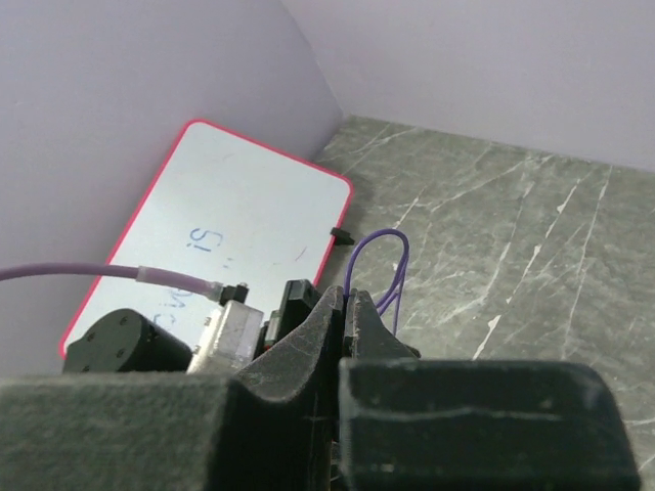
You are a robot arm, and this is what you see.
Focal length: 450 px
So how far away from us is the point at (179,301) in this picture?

67.8 centimeters

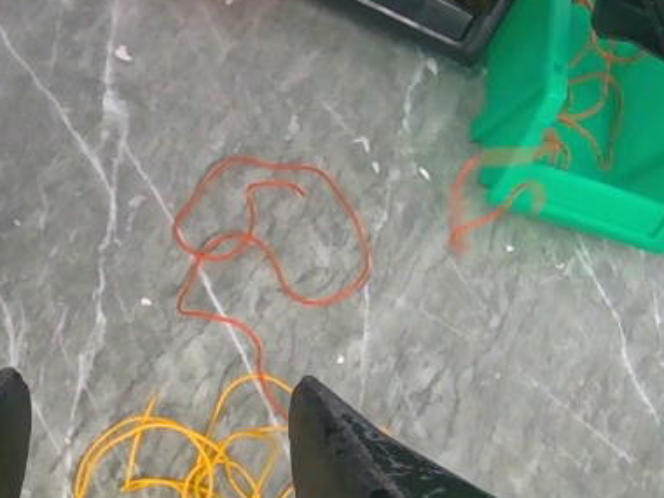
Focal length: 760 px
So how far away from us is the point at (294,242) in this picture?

41.8 centimeters

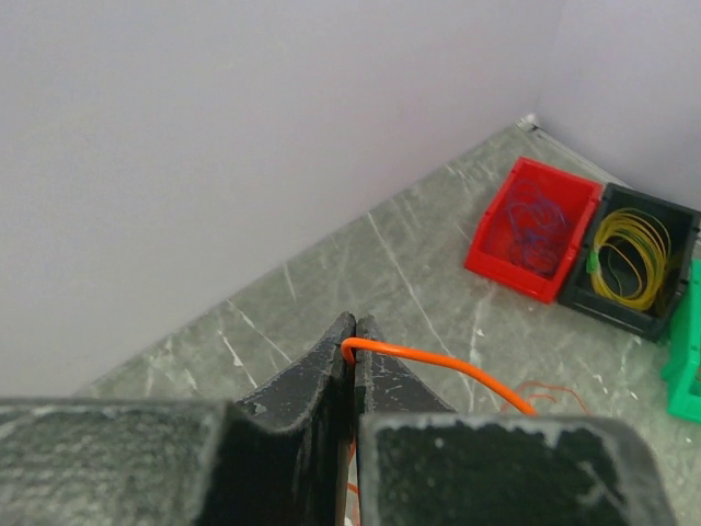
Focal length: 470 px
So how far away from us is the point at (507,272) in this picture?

59.4 centimeters

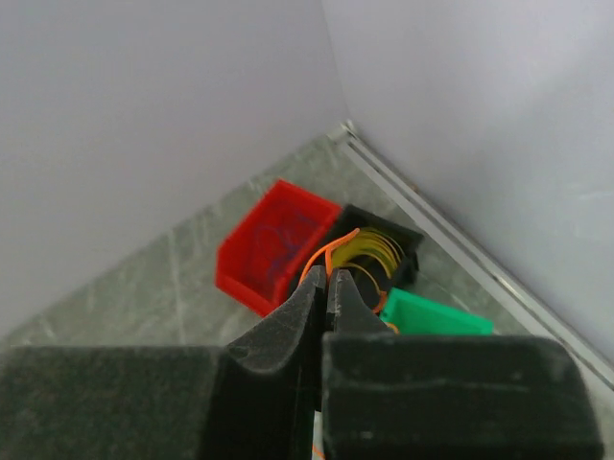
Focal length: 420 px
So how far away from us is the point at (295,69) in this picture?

67.2 centimeters

